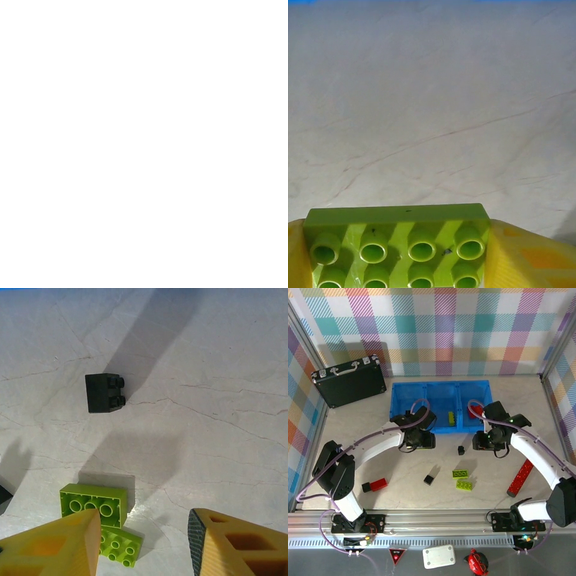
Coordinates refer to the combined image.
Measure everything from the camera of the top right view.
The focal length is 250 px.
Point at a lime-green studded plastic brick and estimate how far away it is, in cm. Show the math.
Pixel: (396, 218)
Endpoints: (309, 253), (485, 247)
Size in the image = sqrt((485 - 309)^2 + (253 - 247)^2) = 176 px
Real size ≈ 5.8 cm
Depth = focal length * real size / size in the image = 250 * 5.8 / 176 = 8.2 cm
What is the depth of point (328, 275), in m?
0.085
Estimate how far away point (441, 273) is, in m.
0.089
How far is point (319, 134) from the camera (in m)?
0.157
